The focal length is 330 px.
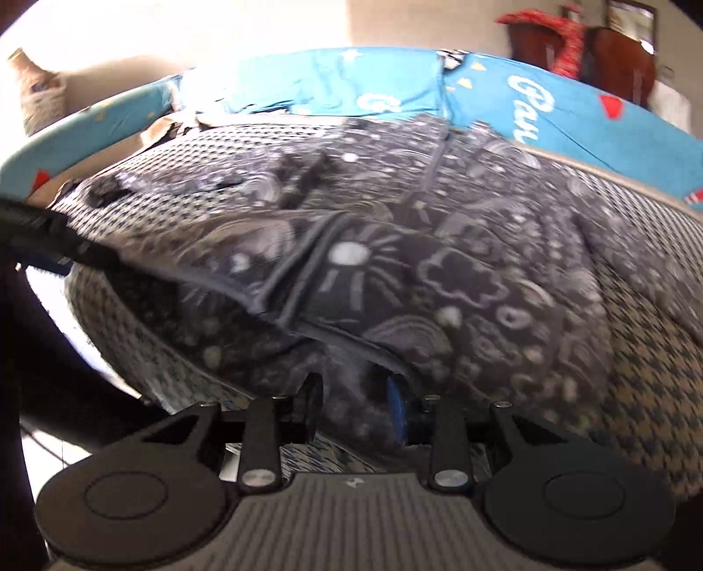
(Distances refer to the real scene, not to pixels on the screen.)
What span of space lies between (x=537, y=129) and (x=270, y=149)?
1.519 feet

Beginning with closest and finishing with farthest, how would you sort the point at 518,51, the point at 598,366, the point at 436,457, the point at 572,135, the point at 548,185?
the point at 436,457 < the point at 598,366 < the point at 548,185 < the point at 572,135 < the point at 518,51

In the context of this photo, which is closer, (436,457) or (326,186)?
(436,457)

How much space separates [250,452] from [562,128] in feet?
2.120

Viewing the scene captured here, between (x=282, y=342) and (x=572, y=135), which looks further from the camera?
(x=572, y=135)

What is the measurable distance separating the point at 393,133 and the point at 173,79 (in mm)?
662

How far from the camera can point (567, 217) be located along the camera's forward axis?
0.877 ft

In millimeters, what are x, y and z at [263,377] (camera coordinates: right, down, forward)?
(-53, 43, 187)

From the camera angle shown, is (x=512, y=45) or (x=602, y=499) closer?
(x=602, y=499)

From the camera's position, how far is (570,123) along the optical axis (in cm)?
42.6

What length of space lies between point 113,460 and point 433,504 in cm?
6.6

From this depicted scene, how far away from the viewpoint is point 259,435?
0.233ft

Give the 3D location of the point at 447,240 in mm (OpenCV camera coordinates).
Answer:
(74, -51, 249)

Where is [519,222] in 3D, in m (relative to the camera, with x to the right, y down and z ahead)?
(0.160, -0.078, 0.280)

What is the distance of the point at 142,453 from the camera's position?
55 mm

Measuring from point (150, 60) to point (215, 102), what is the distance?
0.377 meters

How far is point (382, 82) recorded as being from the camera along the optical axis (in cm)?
51.9

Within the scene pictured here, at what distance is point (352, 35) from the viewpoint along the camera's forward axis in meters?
0.907

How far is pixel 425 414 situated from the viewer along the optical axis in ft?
0.295

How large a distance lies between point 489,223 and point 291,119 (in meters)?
0.491

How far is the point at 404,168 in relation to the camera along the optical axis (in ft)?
1.263

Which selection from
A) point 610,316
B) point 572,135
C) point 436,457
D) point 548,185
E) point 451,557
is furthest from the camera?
point 572,135

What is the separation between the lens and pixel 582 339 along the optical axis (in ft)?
0.562
